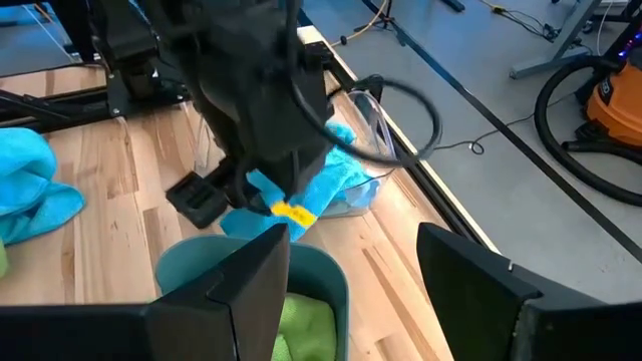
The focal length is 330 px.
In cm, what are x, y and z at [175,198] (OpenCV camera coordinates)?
(-13.3, 1.5, 28.1)

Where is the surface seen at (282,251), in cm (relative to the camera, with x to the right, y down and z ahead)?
(-1.2, 2.0, 9.0)

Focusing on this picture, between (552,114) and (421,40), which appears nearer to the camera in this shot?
(552,114)

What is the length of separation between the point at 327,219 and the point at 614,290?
152.2 centimetres

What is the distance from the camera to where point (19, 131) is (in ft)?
1.39

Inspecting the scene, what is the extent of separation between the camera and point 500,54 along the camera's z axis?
241.2cm

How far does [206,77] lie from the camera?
0.642 feet

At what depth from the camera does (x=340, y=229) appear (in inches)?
18.83

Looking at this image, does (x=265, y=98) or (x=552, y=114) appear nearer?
(x=265, y=98)

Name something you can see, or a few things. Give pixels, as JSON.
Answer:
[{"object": "teal basket", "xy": [202, 262]}]

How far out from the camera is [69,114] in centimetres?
55.1

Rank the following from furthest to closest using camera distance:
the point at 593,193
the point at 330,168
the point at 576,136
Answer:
the point at 576,136 → the point at 593,193 → the point at 330,168

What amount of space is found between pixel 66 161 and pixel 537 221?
174.7cm

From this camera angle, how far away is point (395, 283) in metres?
0.43

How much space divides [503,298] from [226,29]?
0.595 feet

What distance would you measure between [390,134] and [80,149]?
0.53 metres

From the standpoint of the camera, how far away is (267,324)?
79mm

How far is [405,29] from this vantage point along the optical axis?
2567 millimetres
